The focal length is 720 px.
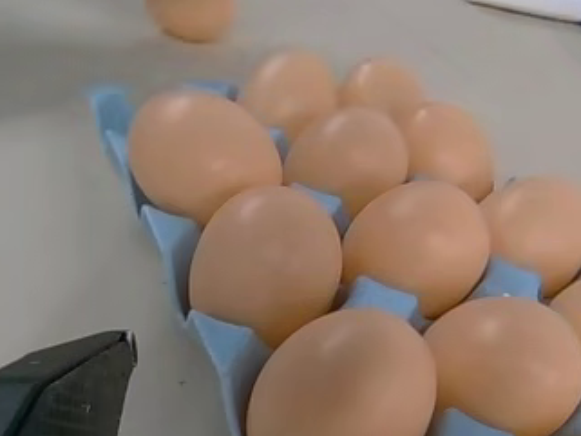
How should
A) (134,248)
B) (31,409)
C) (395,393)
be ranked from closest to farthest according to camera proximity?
(31,409)
(395,393)
(134,248)

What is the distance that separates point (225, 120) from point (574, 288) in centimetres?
11.9

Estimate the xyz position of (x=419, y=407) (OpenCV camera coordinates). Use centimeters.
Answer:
(3.0, 4.4, 16.2)

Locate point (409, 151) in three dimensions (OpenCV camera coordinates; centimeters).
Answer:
(4.4, -2.4, 26.1)

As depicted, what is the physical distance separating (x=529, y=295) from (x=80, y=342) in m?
0.154

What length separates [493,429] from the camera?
0.169 metres

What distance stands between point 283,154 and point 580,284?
11.3cm

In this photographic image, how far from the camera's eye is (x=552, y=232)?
233 mm

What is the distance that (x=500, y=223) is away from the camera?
0.235 meters

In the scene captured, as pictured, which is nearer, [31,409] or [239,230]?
[31,409]

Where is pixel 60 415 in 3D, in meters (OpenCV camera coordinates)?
(-0.024, 0.021, 0.077)

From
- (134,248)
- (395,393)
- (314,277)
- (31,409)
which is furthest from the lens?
(134,248)

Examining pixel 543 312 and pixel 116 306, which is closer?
pixel 543 312

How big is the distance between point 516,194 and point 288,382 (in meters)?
0.120

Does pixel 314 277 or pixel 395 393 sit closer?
pixel 395 393

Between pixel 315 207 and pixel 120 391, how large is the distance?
117 millimetres

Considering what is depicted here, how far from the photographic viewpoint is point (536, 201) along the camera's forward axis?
0.786ft

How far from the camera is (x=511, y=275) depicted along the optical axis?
0.702 ft

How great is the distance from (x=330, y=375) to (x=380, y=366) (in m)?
0.012

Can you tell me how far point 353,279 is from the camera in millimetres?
211

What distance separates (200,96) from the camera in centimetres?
23.5

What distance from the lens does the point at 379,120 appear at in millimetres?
251

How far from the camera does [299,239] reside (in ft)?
0.652
